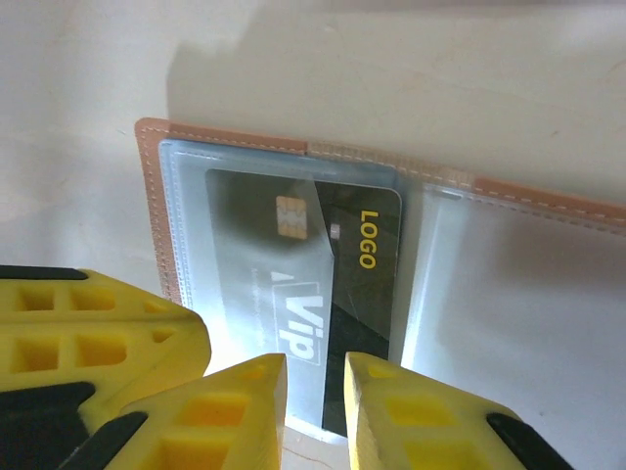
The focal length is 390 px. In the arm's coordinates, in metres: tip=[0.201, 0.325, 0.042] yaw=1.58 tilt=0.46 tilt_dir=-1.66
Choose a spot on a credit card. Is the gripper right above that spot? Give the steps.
Credit card: at (307, 249)
Spot straight below the gripper: (341, 335)
Error right in the picture ~ -0.010 m
Error up in the picture ~ 0.025 m
Picture right, in the arm's axes = (cos(yaw), sin(yaw)) = (cos(1.58), sin(1.58)) = (-0.009, 1.000)
Picture up, in the arm's axes = (-sin(yaw), cos(yaw)) = (-1.000, -0.009)
Move = error right * picture right + error up * picture up = -0.010 * (-0.009, 1.000) + 0.025 * (-1.000, -0.009) = (-0.025, -0.010) m
New position = tip + move = (0.201, 0.325) + (-0.025, -0.010) = (0.176, 0.315) m
Length of the move = sqrt((-0.025)**2 + (-0.010)**2) = 0.027 m
Lined up (within 0.02 m)? 0.027 >= 0.02, so no
